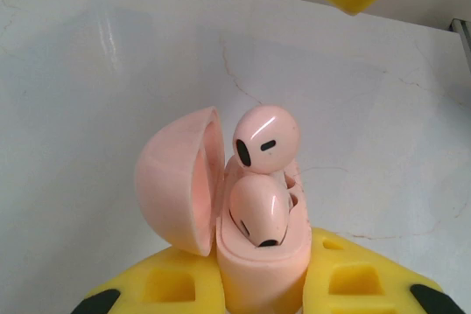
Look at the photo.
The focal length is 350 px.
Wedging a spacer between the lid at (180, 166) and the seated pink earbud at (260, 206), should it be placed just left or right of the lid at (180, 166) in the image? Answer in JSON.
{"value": "right"}
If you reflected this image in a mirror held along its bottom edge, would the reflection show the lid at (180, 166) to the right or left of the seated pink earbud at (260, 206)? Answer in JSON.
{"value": "left"}
